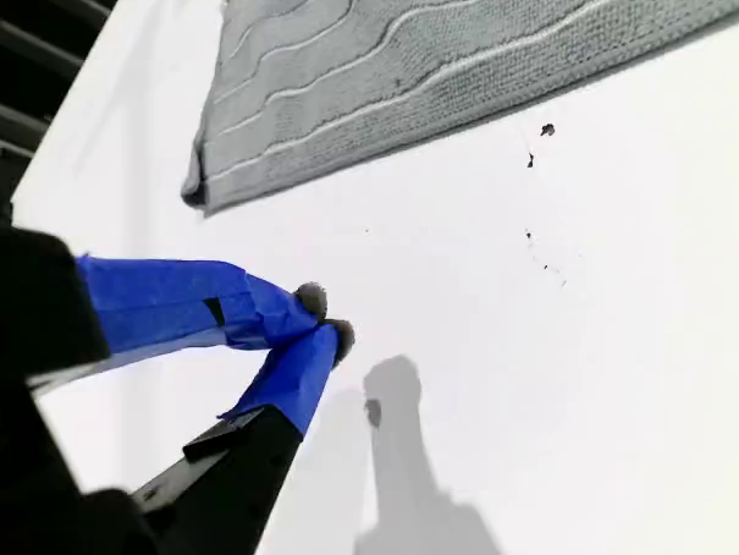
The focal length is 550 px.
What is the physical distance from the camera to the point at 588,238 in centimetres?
12.6

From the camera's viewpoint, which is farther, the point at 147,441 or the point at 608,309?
the point at 147,441

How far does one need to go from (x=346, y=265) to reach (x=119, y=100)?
41.5 centimetres

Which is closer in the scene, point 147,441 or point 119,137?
point 147,441

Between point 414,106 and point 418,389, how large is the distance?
0.311 ft

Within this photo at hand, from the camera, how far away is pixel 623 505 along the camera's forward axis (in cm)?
10.4

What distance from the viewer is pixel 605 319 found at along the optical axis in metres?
0.117

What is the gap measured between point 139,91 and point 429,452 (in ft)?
1.408

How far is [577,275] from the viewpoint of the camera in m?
0.125

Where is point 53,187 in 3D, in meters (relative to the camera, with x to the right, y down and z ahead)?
(-0.346, -0.098, 0.611)

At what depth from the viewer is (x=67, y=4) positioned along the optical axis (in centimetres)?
224.9

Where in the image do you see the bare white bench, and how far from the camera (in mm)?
(568, 349), 121 mm

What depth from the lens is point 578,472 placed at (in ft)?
0.366

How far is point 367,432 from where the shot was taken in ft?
0.514

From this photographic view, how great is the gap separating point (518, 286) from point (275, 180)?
5.46 inches

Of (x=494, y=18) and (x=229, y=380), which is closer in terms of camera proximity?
(x=494, y=18)

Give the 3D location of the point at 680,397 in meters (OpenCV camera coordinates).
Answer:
(0.058, 0.022, 0.103)

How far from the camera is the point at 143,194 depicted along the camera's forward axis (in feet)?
1.233
